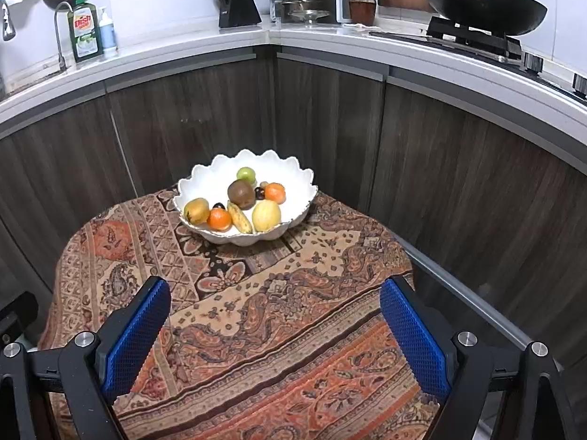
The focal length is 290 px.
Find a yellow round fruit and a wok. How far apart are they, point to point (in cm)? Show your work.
Yellow round fruit: pixel (266, 213), depth ≈ 52.8 cm
Wok: pixel (462, 7), depth ≈ 41.4 cm
Difference across the image ≈ 58.8 cm
Depth difference = 52.8 − 41.4 = 11.4 cm
Total distance = √(difference across the image² + depth difference²) = √(58.8² + 11.4²) = 59.9 cm
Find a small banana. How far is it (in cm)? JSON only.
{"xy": [240, 220], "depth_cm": 54.4}
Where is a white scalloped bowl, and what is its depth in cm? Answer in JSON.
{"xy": [209, 181], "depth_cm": 65.0}
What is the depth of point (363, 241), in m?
0.52
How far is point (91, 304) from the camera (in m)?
0.41
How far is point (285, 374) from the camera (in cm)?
32.9
